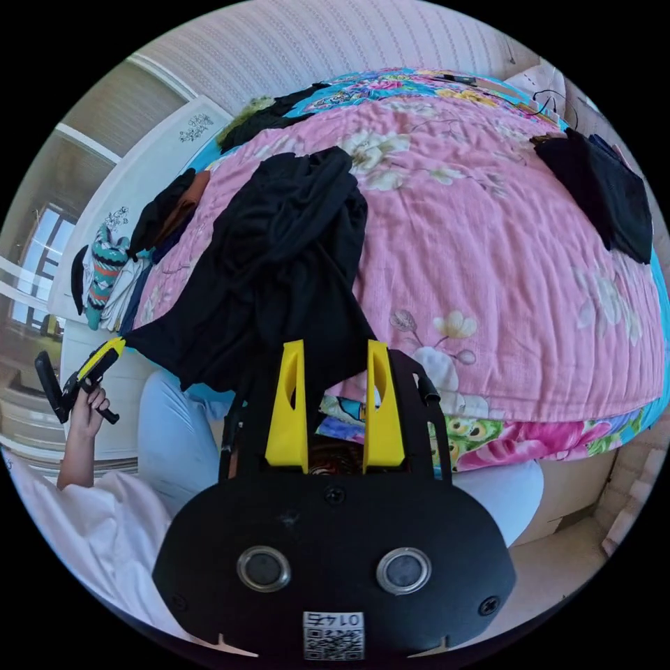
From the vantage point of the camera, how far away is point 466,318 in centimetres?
17.8

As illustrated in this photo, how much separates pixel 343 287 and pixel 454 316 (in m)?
0.126

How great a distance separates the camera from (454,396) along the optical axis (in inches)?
7.13

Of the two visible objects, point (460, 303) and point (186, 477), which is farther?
point (186, 477)

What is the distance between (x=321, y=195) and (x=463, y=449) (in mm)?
401

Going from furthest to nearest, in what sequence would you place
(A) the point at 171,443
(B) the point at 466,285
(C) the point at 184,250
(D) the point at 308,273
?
1. (C) the point at 184,250
2. (A) the point at 171,443
3. (D) the point at 308,273
4. (B) the point at 466,285

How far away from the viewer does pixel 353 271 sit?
0.225 metres

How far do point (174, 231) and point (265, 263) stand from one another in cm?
61.7

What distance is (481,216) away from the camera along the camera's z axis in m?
0.182

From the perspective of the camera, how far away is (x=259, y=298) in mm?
255

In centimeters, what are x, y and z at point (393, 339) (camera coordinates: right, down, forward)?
(6.2, -0.2, 20.5)

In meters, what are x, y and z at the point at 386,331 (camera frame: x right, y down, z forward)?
(0.056, -0.011, 0.208)

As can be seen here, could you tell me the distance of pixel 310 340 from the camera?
0.725ft

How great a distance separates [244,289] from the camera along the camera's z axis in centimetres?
26.7

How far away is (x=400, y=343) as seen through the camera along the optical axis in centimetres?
20.1

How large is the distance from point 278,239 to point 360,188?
16.5 cm

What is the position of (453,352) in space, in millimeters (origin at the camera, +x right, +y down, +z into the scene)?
(121, 11, 180)

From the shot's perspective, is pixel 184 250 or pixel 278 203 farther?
pixel 184 250

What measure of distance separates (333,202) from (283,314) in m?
0.169

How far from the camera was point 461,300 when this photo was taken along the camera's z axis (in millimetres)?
183

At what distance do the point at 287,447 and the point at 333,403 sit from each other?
0.572 feet

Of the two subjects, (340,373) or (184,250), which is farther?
(184,250)

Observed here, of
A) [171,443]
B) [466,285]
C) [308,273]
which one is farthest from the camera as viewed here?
[171,443]
